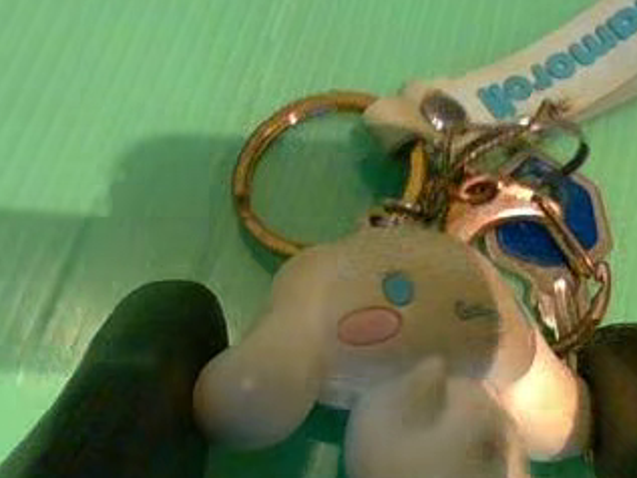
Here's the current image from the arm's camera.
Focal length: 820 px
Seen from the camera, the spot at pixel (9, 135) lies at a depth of 122 mm.
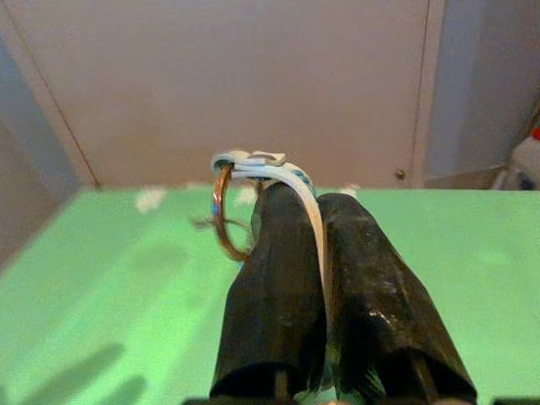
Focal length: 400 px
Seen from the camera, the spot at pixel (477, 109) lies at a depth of 891 mm.
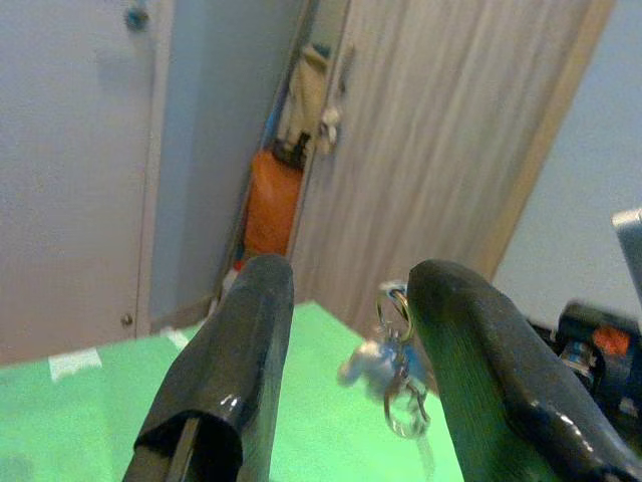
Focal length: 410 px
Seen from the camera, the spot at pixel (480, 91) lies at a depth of 812 mm.
